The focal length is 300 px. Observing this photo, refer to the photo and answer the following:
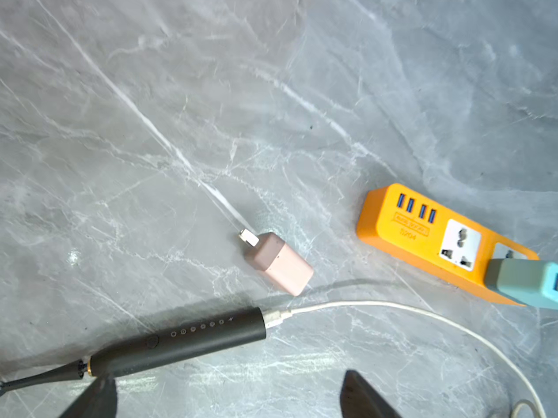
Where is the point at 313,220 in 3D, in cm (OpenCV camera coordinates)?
(3.0, 1.1, 28.3)

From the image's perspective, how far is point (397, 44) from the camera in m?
0.338

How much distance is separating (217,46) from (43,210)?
0.206 m

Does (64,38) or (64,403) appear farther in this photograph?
(64,38)

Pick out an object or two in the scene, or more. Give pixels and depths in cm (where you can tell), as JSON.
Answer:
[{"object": "pink charger cube", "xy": [280, 264], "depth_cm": 22.6}, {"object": "white cable", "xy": [423, 312]}, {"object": "black electric toothbrush", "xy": [183, 341], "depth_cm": 21.6}]

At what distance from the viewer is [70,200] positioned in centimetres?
22.3

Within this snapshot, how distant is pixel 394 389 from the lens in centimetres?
28.4

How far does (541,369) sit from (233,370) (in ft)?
1.004

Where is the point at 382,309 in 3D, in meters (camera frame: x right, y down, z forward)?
(0.093, 0.088, 0.292)

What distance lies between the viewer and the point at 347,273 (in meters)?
0.286

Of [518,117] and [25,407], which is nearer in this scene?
[25,407]

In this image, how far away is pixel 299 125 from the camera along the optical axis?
29.2cm

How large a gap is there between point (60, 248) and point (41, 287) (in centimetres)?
3.2

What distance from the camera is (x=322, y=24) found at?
0.315 m

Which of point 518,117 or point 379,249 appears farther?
point 518,117

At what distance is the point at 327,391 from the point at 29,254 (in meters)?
0.273

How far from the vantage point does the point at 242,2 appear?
0.293m

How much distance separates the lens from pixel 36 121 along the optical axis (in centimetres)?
22.3
